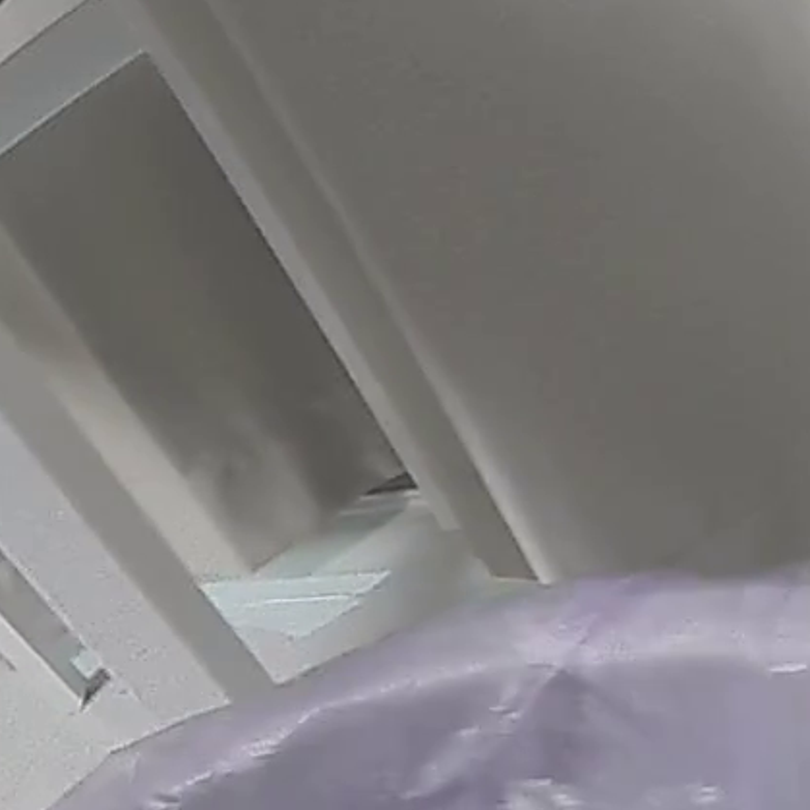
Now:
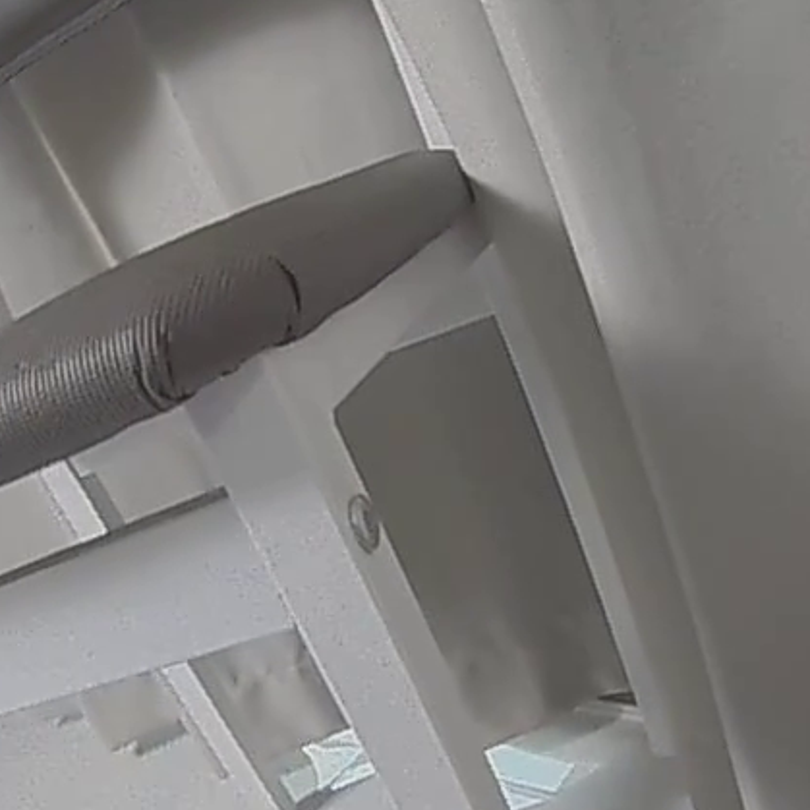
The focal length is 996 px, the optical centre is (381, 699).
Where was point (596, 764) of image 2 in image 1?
[387, 564]
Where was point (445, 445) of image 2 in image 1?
[140, 222]
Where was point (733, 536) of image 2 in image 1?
[338, 77]
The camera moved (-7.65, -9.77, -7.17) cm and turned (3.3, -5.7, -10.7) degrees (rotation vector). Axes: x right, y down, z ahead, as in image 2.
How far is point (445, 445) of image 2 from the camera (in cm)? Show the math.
In image 1: (140, 222)
Lens distortion: too large to triangulate
Estimated depth ≈ 63.8 cm
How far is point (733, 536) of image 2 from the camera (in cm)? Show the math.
In image 1: (338, 77)
Lens distortion: too large to triangulate
Estimated depth ≈ 32.7 cm
